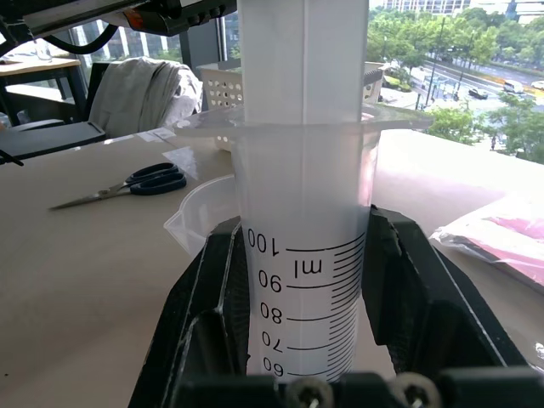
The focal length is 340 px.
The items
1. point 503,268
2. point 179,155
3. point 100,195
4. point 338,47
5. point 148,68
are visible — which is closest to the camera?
point 338,47

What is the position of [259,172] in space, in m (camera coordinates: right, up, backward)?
(-0.002, 0.007, -0.073)

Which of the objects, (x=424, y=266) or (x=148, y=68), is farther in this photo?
(x=148, y=68)

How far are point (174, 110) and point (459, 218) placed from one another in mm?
969

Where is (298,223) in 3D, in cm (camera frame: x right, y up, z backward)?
(0.7, -0.4, -7.4)

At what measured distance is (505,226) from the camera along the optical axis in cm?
34.4

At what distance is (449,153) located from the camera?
54.0 cm

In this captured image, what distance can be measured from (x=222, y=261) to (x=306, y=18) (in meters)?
0.051

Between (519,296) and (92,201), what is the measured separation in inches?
18.52

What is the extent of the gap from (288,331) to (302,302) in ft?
0.035

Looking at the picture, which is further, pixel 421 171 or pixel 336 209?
pixel 421 171

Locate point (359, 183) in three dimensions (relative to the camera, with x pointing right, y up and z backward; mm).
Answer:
(21, 5, -75)

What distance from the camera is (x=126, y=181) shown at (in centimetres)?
45.8

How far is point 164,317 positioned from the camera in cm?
6.3

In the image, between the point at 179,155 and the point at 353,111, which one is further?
the point at 179,155

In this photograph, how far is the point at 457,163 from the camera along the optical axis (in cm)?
50.4

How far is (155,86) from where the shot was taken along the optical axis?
3.726 ft

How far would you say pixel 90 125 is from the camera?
46.35 inches

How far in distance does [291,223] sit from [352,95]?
0.098ft

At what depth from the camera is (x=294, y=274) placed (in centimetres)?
7.9

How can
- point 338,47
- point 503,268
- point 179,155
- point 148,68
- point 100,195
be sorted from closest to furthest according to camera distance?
point 338,47 < point 503,268 < point 100,195 < point 179,155 < point 148,68

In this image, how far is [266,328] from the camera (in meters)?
0.090
